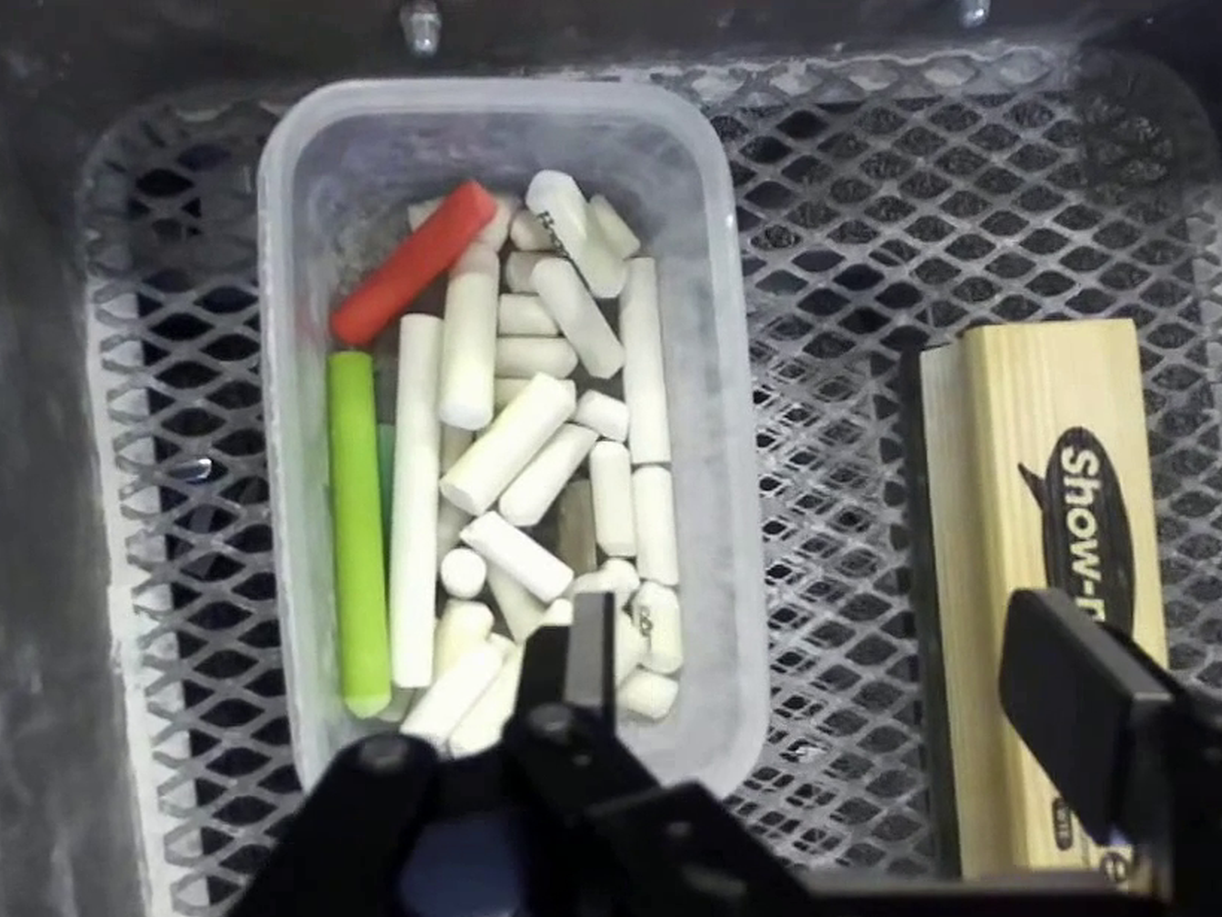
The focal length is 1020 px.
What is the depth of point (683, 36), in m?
0.232
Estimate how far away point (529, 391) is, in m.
0.220
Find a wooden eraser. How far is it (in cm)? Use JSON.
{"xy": [1034, 389], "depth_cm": 22.0}
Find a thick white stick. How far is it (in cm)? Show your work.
Location: (538, 412)
Opposite edges: (454, 503), (567, 382)
Span in pixels = sqrt((567 - 454)**2 + (503 - 382)**2) = 166 px
Real span ~ 3.6 cm
Distance = focal length * real span / span in pixels = 1020 * 3.6 / 166 = 22.1 cm
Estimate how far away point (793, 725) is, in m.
0.249
